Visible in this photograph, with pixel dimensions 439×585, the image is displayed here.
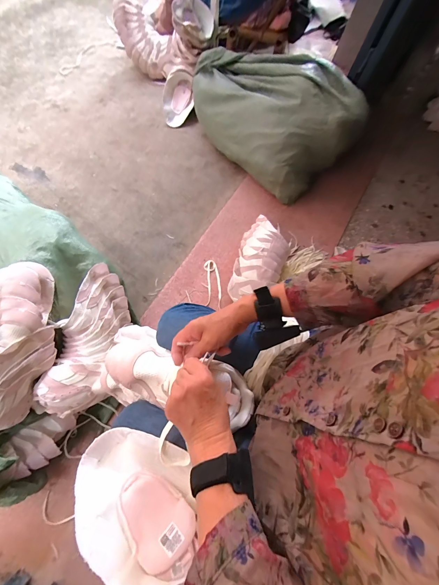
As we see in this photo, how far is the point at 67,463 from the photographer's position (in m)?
0.735

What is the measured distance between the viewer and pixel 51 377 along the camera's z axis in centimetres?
61.4

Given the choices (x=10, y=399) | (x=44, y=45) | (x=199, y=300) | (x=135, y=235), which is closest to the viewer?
(x=10, y=399)

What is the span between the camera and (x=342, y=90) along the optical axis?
37.07 inches

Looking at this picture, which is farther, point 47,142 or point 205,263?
point 47,142

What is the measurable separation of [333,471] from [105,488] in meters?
0.313

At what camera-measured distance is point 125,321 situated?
785 mm

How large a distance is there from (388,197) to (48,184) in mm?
1615

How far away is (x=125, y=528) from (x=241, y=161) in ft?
3.960

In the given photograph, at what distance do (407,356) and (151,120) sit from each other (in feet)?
5.582

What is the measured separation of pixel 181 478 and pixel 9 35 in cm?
264.7

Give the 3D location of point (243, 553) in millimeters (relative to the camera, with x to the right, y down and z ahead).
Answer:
(20, 220, 215)

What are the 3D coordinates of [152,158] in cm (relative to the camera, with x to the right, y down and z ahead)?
(-33.0, -65.8, 125.0)

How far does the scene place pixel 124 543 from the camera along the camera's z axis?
0.329 metres

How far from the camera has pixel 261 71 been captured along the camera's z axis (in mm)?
1006

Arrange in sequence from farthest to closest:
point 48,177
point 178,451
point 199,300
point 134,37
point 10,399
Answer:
point 134,37, point 48,177, point 199,300, point 10,399, point 178,451

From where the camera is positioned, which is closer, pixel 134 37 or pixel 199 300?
pixel 199 300

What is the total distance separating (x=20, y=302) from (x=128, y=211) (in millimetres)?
670

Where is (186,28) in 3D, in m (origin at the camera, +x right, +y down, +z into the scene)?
(-0.158, -1.253, 1.206)

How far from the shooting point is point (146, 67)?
1.432 metres

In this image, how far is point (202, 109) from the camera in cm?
118.0

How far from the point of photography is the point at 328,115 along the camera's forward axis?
3.050 ft

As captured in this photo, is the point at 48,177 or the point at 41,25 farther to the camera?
the point at 41,25
